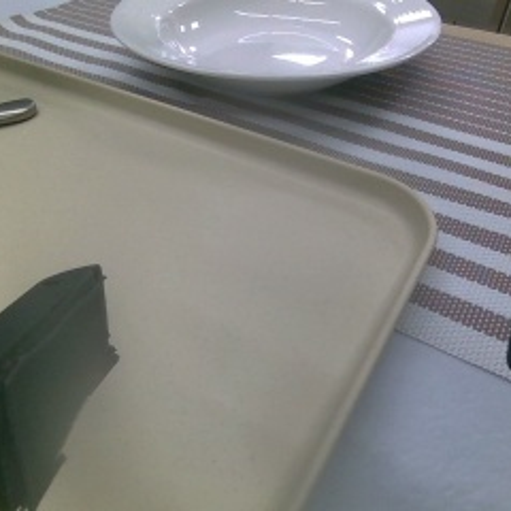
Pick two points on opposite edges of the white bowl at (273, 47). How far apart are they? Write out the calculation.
Actual size ≈ 17.1 cm
Opposite edges: (128, 46), (426, 46)
Size in pixels = 426 - 128 = 298 px
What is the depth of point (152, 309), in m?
0.164
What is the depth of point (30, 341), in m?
0.064
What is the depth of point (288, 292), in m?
0.169
